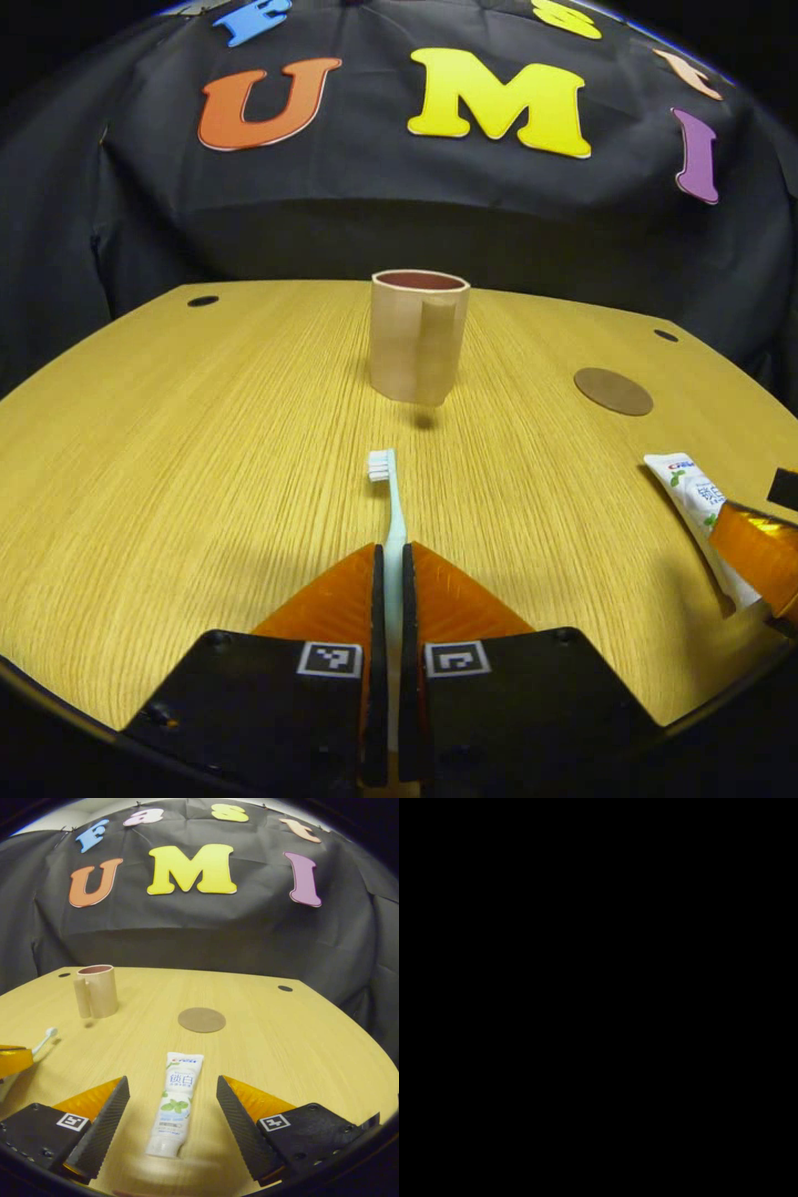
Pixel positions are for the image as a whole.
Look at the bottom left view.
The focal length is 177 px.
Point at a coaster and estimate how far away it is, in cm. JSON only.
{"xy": [201, 1019], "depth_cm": 33.2}
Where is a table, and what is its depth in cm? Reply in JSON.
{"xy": [291, 1048], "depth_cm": 23.9}
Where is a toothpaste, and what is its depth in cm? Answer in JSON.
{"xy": [175, 1103], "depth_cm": 14.5}
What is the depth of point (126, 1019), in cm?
33.0
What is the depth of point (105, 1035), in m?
0.281
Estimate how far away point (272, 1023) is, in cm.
31.6
